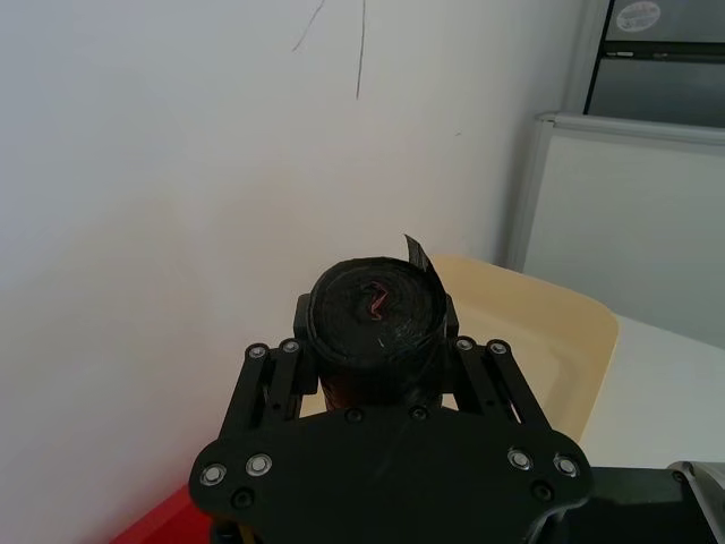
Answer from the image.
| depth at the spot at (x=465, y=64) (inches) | 21.8 |
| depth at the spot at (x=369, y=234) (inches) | 19.8 |
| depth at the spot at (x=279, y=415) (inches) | 5.3 |
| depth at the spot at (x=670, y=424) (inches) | 19.7 |
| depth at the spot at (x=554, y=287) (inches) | 23.4 |
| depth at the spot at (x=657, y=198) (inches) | 29.0 |
